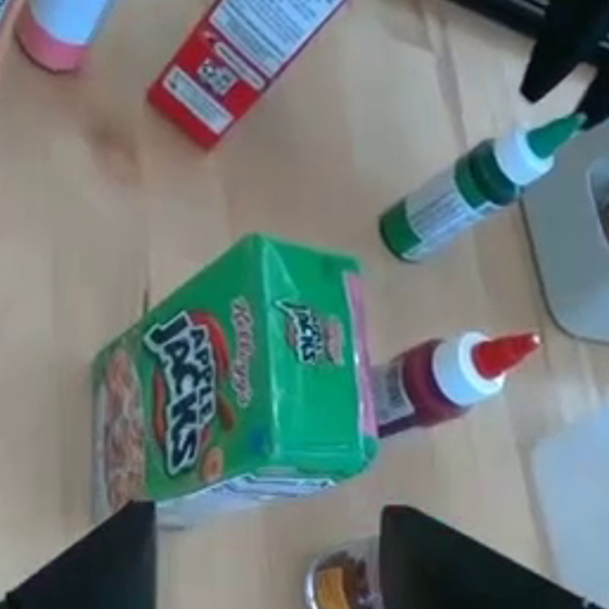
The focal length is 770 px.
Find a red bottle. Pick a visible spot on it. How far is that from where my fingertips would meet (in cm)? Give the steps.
Where the fingertips would meet: at (280, 538), depth ≈ 10.9 cm
Red bottle: at (449, 373), depth ≈ 30.8 cm
Ahead = object depth − fingertip depth = 30.8 − 10.9 = 19.9 cm
Right of the fingertips ≈ 8.7 cm
Down from the fingertips ≈ -3.2 cm
Distance = √(ahead² + right² + down²) = √(19.9² + 8.7² + (-3.2)²) = 22.0 cm
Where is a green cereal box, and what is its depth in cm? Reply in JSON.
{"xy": [233, 392], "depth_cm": 23.4}
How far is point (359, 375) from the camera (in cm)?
23.0
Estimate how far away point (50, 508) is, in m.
0.30
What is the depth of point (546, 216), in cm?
51.1
